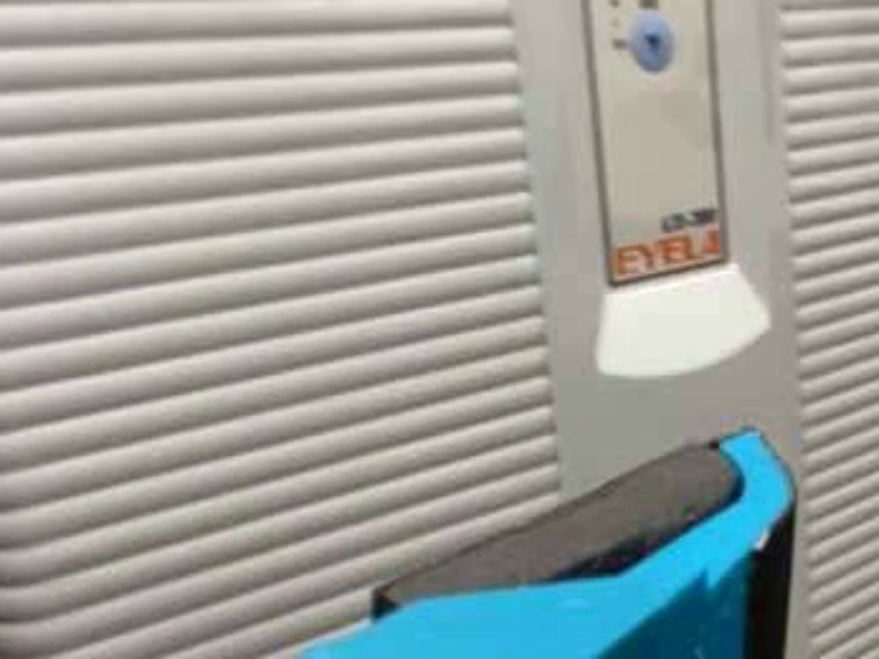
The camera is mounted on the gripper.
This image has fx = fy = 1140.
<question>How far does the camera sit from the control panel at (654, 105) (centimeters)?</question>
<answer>About 26.4 cm.</answer>
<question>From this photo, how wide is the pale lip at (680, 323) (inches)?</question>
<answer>About 0.9 in.</answer>
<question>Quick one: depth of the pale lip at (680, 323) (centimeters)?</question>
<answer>About 27.5 cm.</answer>
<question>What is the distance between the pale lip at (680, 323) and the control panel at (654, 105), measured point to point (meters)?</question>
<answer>About 0.052 m.</answer>
